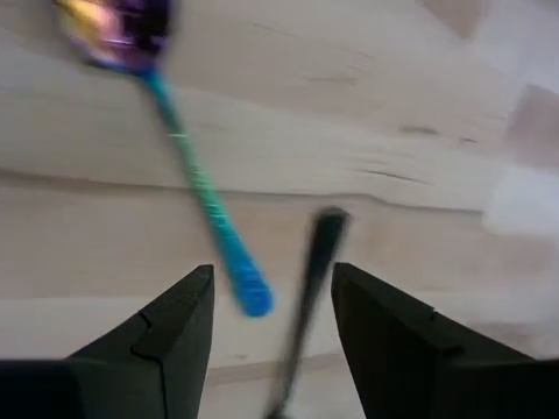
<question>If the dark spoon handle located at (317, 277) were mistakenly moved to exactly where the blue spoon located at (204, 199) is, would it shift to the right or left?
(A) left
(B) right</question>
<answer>A</answer>
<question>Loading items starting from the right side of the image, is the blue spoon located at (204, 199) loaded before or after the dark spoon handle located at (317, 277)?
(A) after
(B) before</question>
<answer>A</answer>
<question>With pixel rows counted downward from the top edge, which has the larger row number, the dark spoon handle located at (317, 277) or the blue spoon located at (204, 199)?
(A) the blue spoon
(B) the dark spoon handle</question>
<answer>B</answer>
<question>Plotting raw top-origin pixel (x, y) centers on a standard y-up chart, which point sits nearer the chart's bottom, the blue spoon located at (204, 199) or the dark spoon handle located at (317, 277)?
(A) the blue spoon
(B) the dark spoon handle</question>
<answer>A</answer>
